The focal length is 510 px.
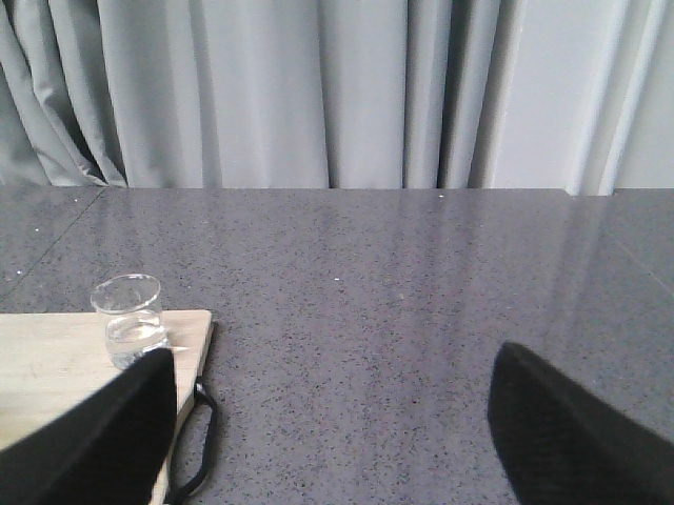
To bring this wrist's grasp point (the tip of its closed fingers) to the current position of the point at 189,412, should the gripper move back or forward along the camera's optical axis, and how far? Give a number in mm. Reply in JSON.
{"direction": "back", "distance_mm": 33}

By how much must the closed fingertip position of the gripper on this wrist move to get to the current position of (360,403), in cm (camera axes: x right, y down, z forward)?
(1.4, 9.3, 28.2)

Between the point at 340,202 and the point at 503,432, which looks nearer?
the point at 503,432

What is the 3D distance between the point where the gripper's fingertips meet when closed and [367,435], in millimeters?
278

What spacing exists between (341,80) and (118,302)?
0.452m

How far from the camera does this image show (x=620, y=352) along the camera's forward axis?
459mm

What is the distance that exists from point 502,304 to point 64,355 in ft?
1.307

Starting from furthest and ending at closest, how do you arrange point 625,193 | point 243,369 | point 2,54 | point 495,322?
point 625,193
point 2,54
point 495,322
point 243,369

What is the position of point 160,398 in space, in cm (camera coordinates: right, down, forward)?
(-3.5, 3.0, 10.0)

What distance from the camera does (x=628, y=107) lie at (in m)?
0.696

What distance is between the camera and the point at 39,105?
26.96 inches

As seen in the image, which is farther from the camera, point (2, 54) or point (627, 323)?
point (2, 54)

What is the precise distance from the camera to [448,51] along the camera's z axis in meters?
0.696

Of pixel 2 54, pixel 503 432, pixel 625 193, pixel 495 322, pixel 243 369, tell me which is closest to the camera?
pixel 503 432

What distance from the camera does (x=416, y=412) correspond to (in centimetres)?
39.2

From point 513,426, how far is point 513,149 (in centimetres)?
72.0

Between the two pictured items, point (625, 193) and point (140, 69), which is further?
point (625, 193)

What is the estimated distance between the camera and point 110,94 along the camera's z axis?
2.287 ft

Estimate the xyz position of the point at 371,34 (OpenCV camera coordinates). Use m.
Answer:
(0.039, -0.269, 0.672)

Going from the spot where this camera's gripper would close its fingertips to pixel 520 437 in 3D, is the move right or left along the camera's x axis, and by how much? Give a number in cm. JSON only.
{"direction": "right", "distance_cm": 2.6}

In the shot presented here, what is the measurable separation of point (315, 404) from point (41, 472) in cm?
34.4

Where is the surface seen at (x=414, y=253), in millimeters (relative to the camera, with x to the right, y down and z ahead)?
(86, 13, 607)

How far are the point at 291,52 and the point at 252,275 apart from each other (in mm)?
308

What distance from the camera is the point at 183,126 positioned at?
0.738 metres

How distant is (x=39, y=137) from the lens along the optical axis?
0.714 meters

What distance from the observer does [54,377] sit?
395 millimetres

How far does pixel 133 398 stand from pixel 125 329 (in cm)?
31.8
